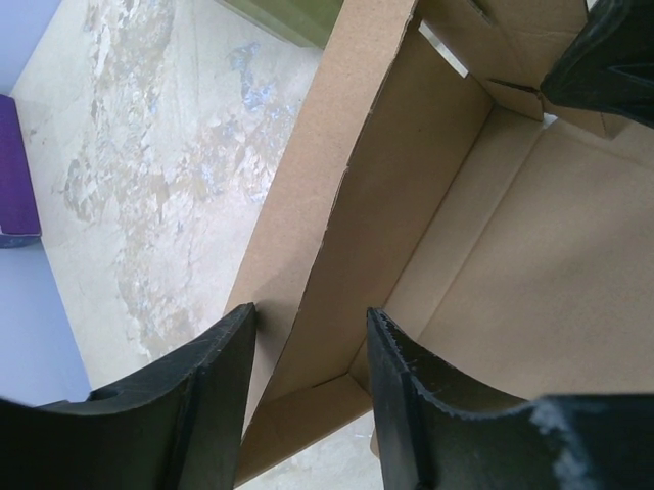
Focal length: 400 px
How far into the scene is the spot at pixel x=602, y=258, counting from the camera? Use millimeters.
200
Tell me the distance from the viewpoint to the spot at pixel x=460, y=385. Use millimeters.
77
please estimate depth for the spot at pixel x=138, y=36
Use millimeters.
375
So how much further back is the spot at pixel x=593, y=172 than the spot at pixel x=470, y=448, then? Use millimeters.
151
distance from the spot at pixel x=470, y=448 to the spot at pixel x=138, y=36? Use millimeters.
446
